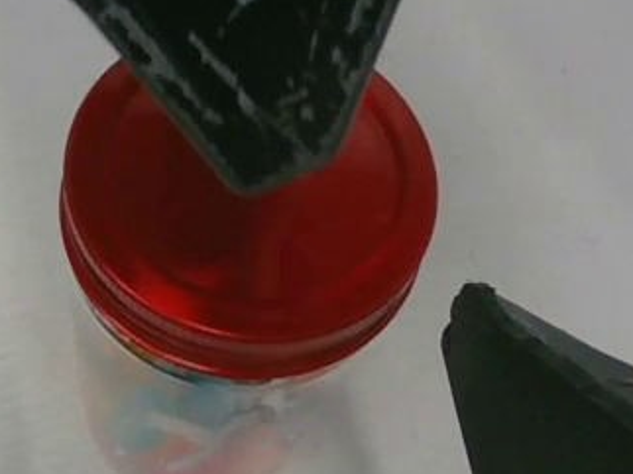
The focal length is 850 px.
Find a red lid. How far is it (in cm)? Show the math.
Location: (252, 286)
Edge pixels: (62, 216), (432, 233)
Size in the image = √((432 - 62)² + (233 - 216)²) = 370 px
Actual size ≈ 5.9 cm
Distance from the camera = focal length × actual size / size in the image = 850 × 5.9 / 370 = 13.6 cm
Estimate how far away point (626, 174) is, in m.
0.304
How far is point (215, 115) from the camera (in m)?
0.085
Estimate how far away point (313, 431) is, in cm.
24.6
